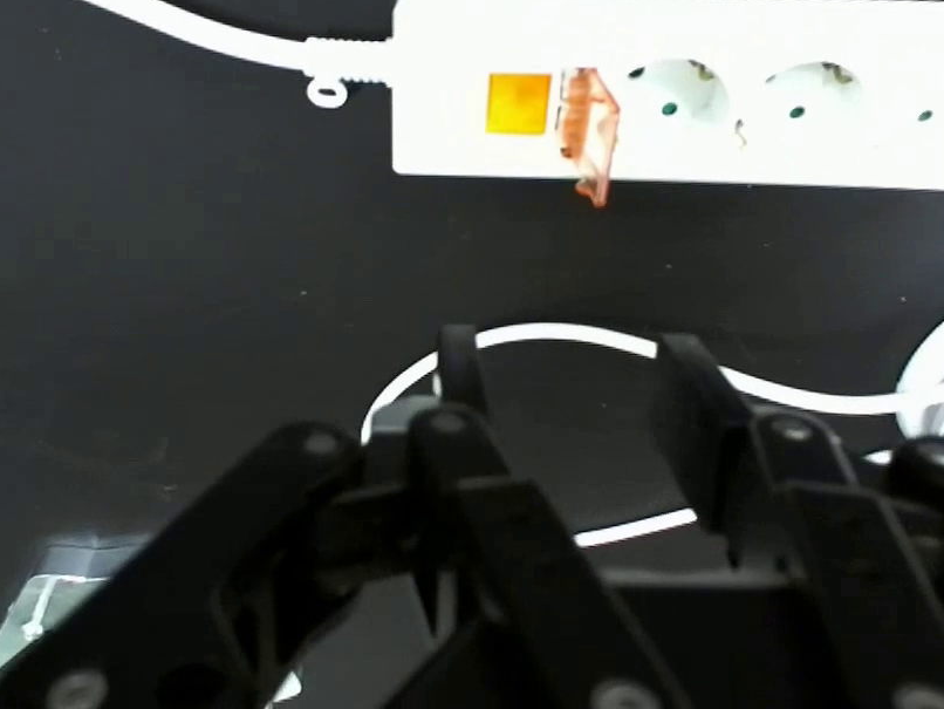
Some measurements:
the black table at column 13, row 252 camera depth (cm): 35.9
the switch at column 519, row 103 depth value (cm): 27.4
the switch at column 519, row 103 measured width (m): 0.019
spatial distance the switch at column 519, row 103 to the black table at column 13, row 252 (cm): 22.2
